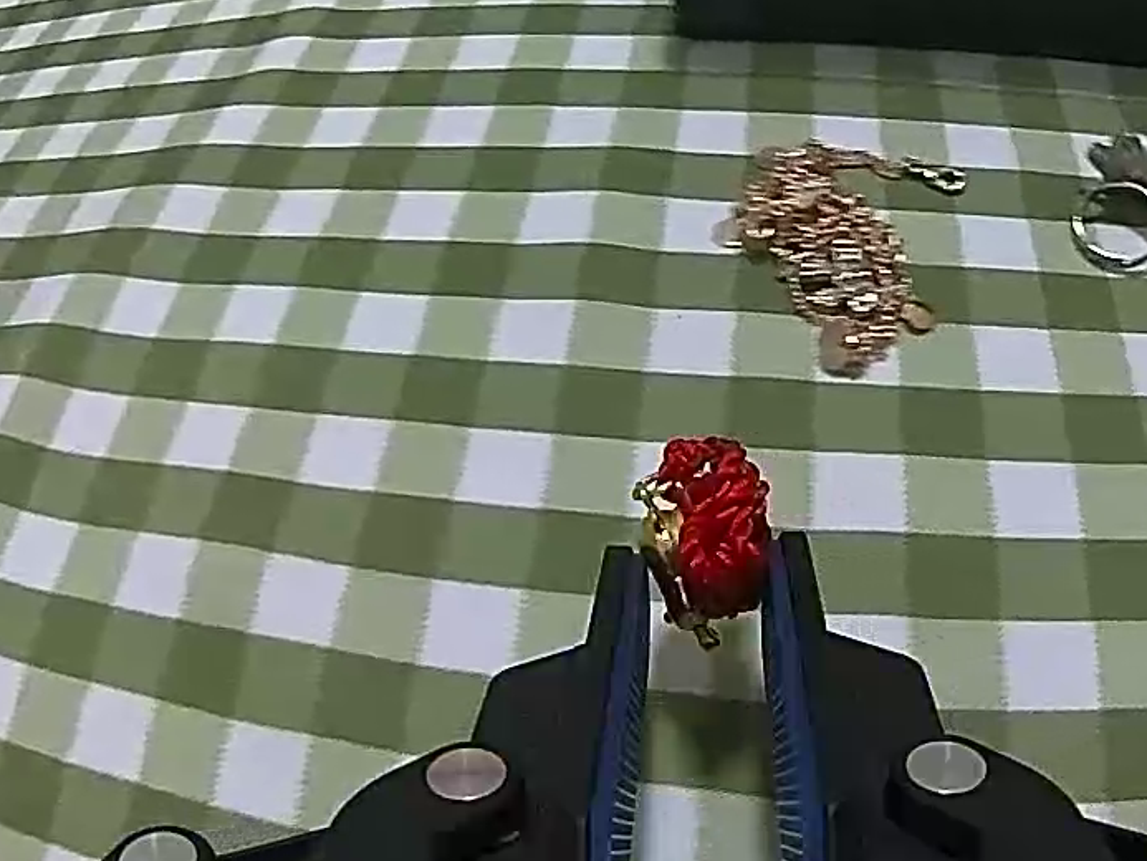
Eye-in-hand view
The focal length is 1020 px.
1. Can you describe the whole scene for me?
A checked cloth in green and white covers the surface, and two gripper jaws reach in from the bottom with a red and gold item between them. Further back lie a heap of rose-gold chain with a clasp and, at the right edge, a shiny silver-coloured ring-shaped piece. A dark object sits along the top right.
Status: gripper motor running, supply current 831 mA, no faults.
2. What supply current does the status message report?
The reported supply current is 831 mA.
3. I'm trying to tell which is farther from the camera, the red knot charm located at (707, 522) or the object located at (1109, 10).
The object located at (1109, 10).
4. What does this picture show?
A black gripper with blue inner pads holds a small red corded item with gold-coloured parts above a green and white checked cloth, with jewellery lying nearby.
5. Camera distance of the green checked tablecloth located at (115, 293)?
190 mm.
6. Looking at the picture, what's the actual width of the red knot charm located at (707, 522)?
14 mm.
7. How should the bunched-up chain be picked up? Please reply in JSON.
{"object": "bunched-up rose-gold chain", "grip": "gentle pinch around the bundle", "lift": "slowly and straight up", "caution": "avoid snagging the cloth or pulling on a single strand, which could tangle it"}
